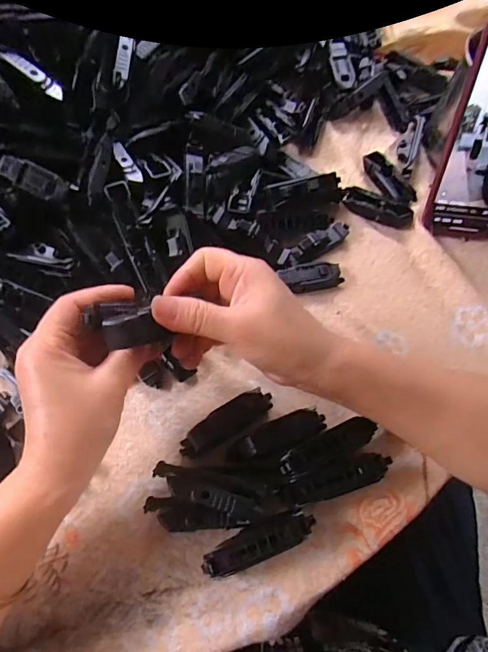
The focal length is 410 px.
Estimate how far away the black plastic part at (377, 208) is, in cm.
38.5
